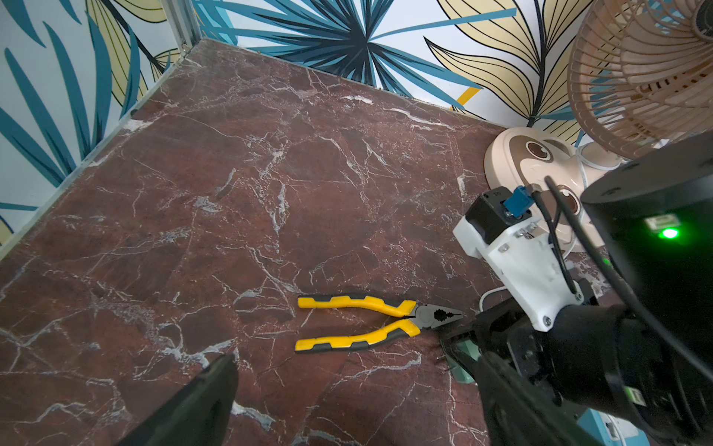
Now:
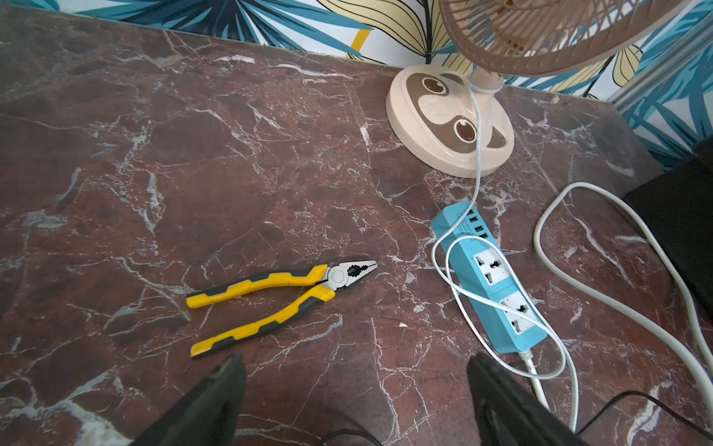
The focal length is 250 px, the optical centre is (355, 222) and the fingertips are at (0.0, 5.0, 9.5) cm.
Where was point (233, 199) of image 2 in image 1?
[341, 220]
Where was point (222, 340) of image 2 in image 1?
[321, 344]
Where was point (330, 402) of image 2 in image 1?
[400, 437]
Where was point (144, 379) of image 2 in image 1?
[255, 356]
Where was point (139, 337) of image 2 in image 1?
[255, 319]
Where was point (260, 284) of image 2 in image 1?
[356, 303]
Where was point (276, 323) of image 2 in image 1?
[366, 344]
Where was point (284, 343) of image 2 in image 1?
[367, 364]
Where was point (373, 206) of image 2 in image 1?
[461, 255]
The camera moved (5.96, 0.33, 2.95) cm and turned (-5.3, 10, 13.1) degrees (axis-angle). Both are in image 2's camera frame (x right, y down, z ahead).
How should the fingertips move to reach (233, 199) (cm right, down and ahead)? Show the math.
In image 1: (341, 220)
Lens distortion: small
Corrected for the turn = (341, 220) rotated by (5.3, -10, -13.1) degrees = (294, 205)
Parallax in x = 294 - 233 = 61 px
Pixels from centre = 294 - 355 = -61 px
Depth = (focal length · move right - pixels from centre · move ahead) / parallax = (250 · 5.96 - (-61) · 2.95) / 61 = (1490 - (-179.95)) / 61 = 1669.95 / 61 = 27.4 cm
Right of the camera ≈ -13.4 cm
Down from the camera ≈ -2.3 cm
Offset = (right, down, depth) - fingertips = (-13.4, -2.3, 27.4) - (0.0, 5.0, 9.5) = (-13.4, -7.3, 17.9) cm
Between the fingers? no
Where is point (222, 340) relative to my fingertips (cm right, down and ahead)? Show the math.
In image 1: (321, 344)
Lens distortion: small
Corrected for the turn = (321, 344) rotated by (5.3, -10, -13.1) degrees = (304, 329)
Parallax in x = 304 - 222 = 82 px
Pixels from centre = 304 - 355 = -51 px
Depth = (focal length · move right - pixels from centre · move ahead) / parallax = (250 · 5.96 - (-51) · 2.95) / 82 = (1490 - (-150.45)) / 82 = 1640.45 / 82 = 20.0 cm
Right of the camera ≈ -10.7 cm
Down from the camera ≈ 8.9 cm
Offset = (right, down, depth) - fingertips = (-10.7, 8.9, 20.0) - (0.0, 5.0, 9.5) = (-10.7, 3.9, 10.5) cm
Between the fingers? no
